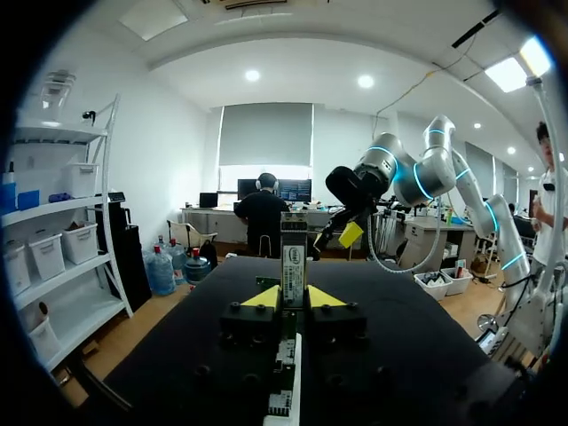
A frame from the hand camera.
### Tell me how far into the scene the surface at (387, 254) sits, measured from the camera. Report lengths in m. Reply in plain English.
Maybe 2.25 m.

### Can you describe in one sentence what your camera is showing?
A wide, fisheye view of an office or lab shows a small metallic module with a label in front of me over a black surface, with white shelves on the left, a white robot arm with blue light rings on the right, and people in the background.

### Estimate how far from the lens the surface at (252, 125) is. Report lengths in m. Reply in plain English.
The camera is 2.91 m from the surface at (252, 125).

### Give me the range from the camera to the optical module at pixel (293, 257). Report lengths in m. Reply in plain English.
Approximately 0.11 m.

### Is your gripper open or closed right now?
It is closed on a small metallic module.

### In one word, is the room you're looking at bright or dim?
Bright

